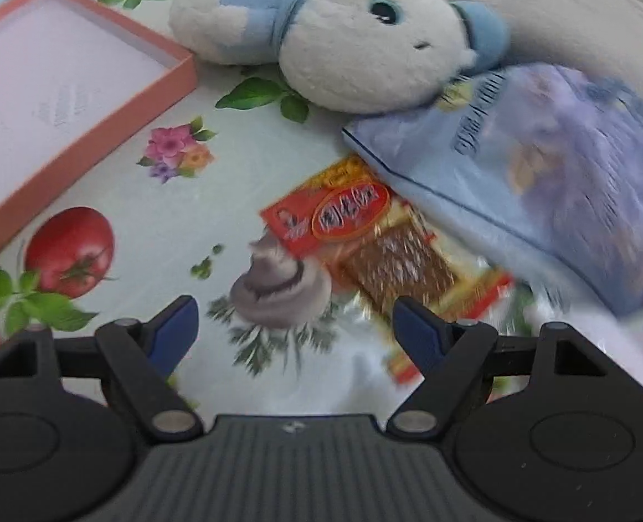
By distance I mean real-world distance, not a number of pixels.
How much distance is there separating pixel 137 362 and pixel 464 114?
23.9cm

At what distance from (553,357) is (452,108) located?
8.18 inches

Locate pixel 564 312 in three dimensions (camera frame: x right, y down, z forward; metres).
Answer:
(0.138, 0.033, 0.204)

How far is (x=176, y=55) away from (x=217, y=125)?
7.7 cm

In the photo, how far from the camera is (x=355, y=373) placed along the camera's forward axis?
0.703 feet

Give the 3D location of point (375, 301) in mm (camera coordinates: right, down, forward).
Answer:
(30, 23, 228)

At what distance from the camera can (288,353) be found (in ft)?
0.71

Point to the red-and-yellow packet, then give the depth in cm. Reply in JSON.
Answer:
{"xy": [366, 234], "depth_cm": 24.3}

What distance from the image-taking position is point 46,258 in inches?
8.74

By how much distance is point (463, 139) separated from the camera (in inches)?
9.57

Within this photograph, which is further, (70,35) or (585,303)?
(70,35)

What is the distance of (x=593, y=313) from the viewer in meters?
0.19

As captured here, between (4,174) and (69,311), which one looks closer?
(69,311)

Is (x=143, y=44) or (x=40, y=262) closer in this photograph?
(x=40, y=262)

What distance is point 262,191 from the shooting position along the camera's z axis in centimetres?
25.6

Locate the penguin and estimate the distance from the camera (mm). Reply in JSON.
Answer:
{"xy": [322, 24], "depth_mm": 231}

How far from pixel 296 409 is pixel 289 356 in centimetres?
2.9

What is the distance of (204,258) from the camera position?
235 mm

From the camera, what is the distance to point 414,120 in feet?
0.82
